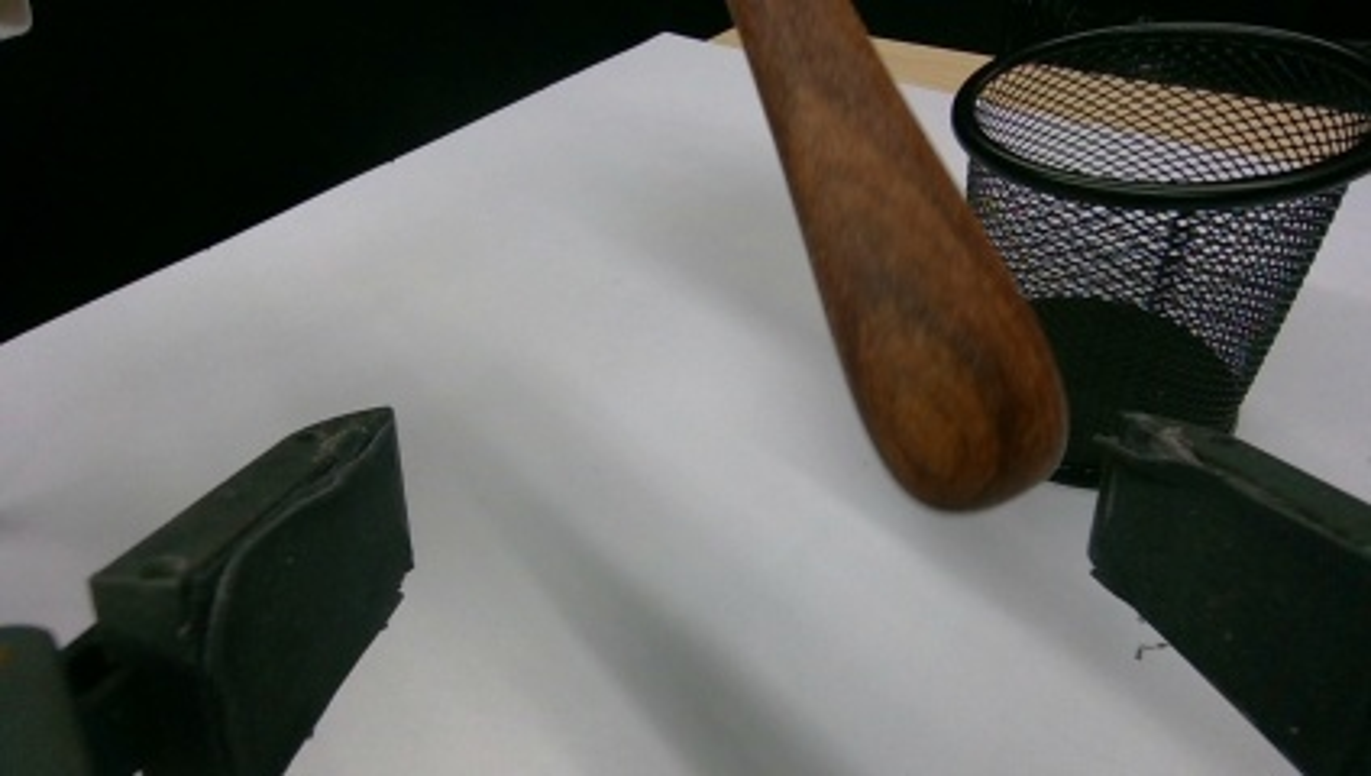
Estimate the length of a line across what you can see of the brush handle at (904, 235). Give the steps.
Physical span ≈ 2.4 cm
Endpoints: (813, 270), (967, 212)
Apparent span = √((967 - 813)² + (270 - 212)²) = 165 px
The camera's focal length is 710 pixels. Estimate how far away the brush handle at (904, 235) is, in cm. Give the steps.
Depth = focal length × physical span / apparent span = 710 × 2.4 / 165 = 10.3 cm
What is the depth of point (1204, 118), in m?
0.185
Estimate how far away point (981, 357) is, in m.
0.098
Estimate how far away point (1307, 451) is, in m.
0.196
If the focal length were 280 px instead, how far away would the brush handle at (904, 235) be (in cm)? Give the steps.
Depth = focal length × physical span / apparent span = 280 × 2.4 / 165 = 4.1 cm
